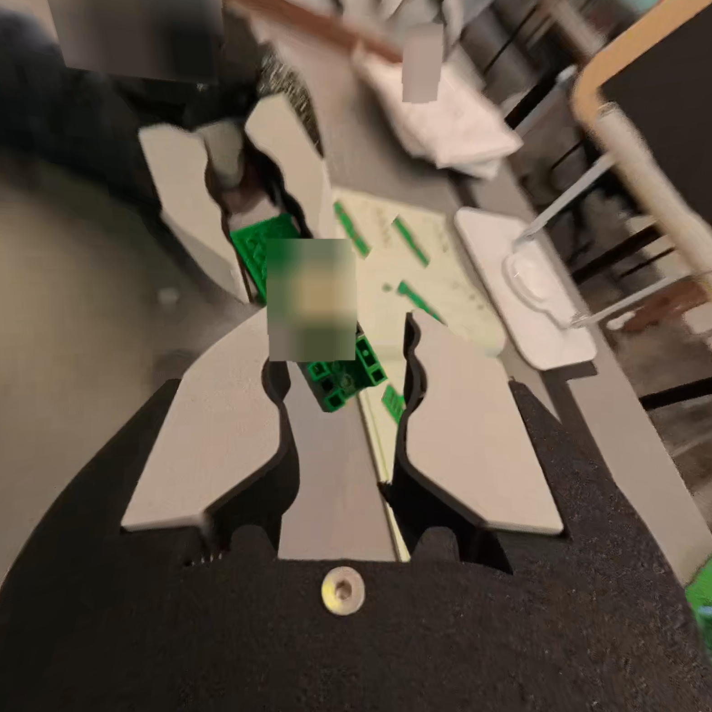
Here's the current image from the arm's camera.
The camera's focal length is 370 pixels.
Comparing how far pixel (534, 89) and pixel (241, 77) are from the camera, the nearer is pixel (241, 77).
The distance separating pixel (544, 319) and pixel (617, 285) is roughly 263.4 cm.
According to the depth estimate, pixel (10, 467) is 16.5 cm from the camera.
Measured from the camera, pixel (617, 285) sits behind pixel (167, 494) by 247.0 cm.
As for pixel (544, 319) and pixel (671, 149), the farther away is pixel (544, 319).
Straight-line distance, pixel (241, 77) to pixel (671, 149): 38.4 cm.
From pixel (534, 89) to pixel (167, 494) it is 264.3 cm.
